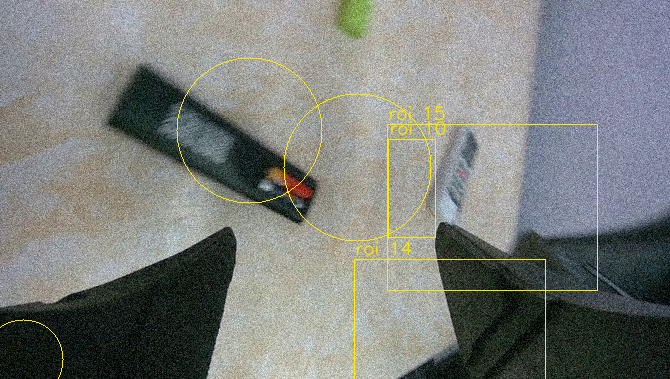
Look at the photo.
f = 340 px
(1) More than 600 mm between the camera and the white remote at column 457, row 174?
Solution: nope
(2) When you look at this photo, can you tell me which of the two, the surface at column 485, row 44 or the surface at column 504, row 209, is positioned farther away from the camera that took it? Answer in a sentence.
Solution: Of the surface at column 485, row 44 and the surface at column 504, row 209, the one sitting further away is the surface at column 504, row 209.
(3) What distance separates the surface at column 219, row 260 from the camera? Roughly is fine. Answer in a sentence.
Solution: The camera is separated from the surface at column 219, row 260 by 123 mm.
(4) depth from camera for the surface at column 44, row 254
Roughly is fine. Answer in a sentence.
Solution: In camera coordinates, the surface at column 44, row 254 has a depth of 167 mm.
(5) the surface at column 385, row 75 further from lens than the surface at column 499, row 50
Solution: nope
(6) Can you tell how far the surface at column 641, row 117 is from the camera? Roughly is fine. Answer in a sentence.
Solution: The surface at column 641, row 117 is at a depth of 639 mm.
